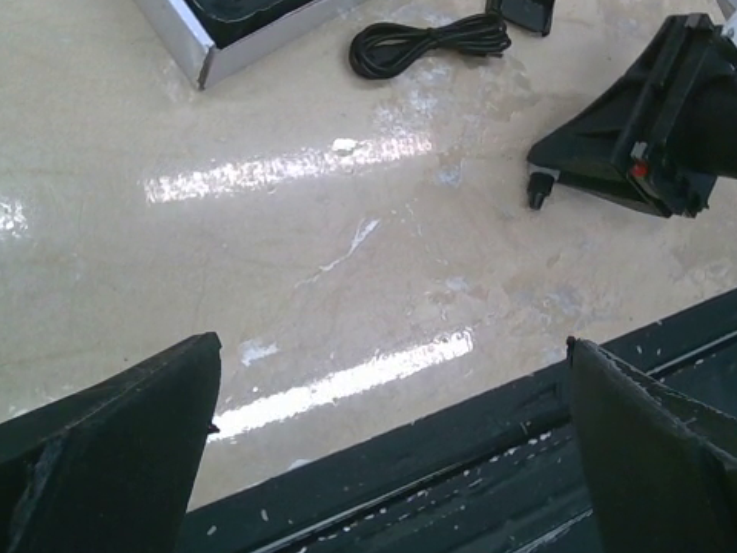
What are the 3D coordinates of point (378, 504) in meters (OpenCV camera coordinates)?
(0.007, 0.134, 0.361)

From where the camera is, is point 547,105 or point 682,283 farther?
point 682,283

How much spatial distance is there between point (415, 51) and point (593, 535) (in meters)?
0.344

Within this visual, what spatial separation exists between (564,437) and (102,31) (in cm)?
37.3

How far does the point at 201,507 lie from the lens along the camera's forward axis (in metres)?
0.330

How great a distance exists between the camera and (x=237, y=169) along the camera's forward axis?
0.339 meters

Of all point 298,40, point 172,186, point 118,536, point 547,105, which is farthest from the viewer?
point 547,105

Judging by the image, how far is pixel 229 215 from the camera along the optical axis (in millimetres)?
337

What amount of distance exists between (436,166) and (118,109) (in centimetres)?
18.5

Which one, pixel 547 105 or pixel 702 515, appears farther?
pixel 547 105

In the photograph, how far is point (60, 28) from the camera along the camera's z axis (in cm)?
31.1

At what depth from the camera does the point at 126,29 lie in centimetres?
32.1

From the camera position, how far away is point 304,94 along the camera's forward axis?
35.3cm

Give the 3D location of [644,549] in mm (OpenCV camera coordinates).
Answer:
(45, 44, 95)

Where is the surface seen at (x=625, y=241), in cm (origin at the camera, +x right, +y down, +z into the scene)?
(19.3, -2.6, 43.2)

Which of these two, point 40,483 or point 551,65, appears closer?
point 40,483

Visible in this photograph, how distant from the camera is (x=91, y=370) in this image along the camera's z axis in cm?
31.3

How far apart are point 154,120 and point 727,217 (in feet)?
1.439

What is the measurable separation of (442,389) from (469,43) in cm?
22.0

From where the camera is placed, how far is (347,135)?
36.1 centimetres

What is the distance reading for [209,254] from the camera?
1.094 ft

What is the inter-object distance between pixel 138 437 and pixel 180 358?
2.1 cm

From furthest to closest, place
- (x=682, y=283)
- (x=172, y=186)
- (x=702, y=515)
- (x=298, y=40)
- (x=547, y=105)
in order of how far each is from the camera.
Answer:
1. (x=682, y=283)
2. (x=547, y=105)
3. (x=298, y=40)
4. (x=172, y=186)
5. (x=702, y=515)
